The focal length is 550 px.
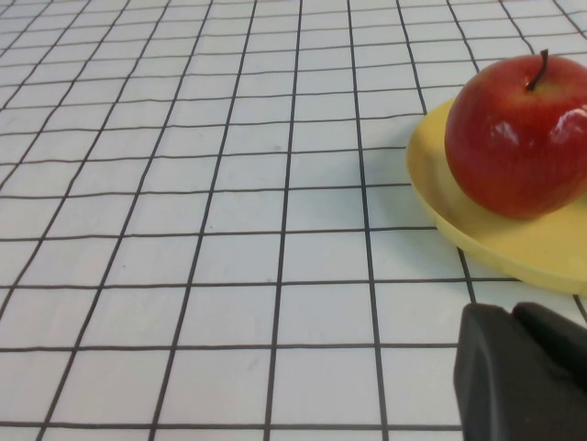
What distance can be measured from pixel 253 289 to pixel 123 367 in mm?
74

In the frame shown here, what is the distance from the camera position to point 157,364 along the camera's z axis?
0.263 m

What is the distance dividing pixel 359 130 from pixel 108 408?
24.5 centimetres

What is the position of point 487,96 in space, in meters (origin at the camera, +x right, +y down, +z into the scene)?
(0.097, -0.064, 0.274)

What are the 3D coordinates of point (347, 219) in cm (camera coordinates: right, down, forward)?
(3.4, -0.5, 32.5)

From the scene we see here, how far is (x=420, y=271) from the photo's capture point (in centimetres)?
28.9

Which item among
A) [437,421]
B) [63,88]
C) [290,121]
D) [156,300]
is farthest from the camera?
[63,88]

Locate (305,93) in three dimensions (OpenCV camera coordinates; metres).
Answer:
(0.012, -0.107, 0.440)

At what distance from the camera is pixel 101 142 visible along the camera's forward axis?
0.414 metres

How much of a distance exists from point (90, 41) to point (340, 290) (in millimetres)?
414

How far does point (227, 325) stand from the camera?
27.6 centimetres

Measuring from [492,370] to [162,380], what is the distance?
201mm

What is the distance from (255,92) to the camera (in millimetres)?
450

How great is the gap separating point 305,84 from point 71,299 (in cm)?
25.2

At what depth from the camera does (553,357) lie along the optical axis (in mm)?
87

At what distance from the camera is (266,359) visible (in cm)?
25.9

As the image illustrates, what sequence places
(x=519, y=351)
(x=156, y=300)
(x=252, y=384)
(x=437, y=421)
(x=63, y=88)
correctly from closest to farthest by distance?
1. (x=519, y=351)
2. (x=437, y=421)
3. (x=252, y=384)
4. (x=156, y=300)
5. (x=63, y=88)

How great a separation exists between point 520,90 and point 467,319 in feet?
0.653

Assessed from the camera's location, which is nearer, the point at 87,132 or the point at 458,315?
the point at 458,315

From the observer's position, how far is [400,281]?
0.286 meters

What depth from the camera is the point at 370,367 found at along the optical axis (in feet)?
0.820

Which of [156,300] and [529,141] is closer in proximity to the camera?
[529,141]

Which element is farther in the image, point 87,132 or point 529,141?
point 87,132
